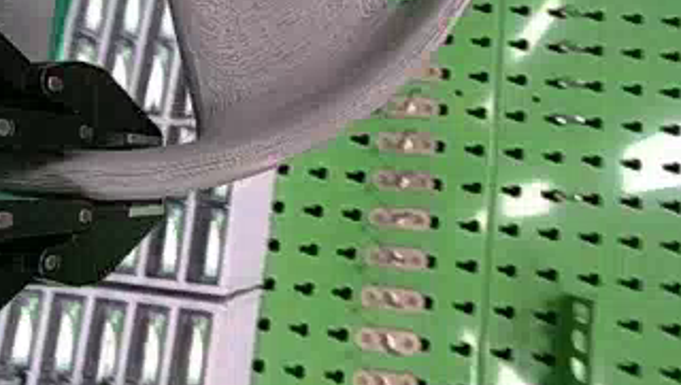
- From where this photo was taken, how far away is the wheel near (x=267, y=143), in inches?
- The camera is 5.0 inches from the wheel near (x=267, y=143).
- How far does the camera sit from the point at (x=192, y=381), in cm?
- 42.5 centimetres, roughly.
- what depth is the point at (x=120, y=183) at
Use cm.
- Depth: 11.8 centimetres.
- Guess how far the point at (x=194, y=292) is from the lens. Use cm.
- Estimated at 44.7 centimetres.
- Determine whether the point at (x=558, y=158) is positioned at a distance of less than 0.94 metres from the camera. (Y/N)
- Y
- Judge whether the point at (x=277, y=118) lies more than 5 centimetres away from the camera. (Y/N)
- Y
